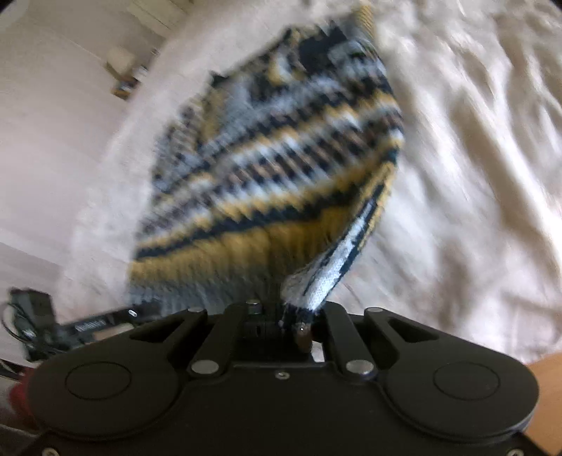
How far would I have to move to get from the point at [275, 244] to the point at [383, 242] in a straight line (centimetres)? 9.1 cm
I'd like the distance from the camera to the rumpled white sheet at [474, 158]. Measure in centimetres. 14.7 cm
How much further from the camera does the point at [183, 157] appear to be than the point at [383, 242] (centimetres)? 19.6 cm
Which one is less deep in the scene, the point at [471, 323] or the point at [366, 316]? the point at [366, 316]
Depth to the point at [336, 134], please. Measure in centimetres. 21.1 cm
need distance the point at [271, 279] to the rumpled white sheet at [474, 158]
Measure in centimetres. 19.0 cm
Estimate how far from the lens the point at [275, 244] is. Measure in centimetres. 22.3 cm
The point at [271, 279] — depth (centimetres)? 21.9 cm
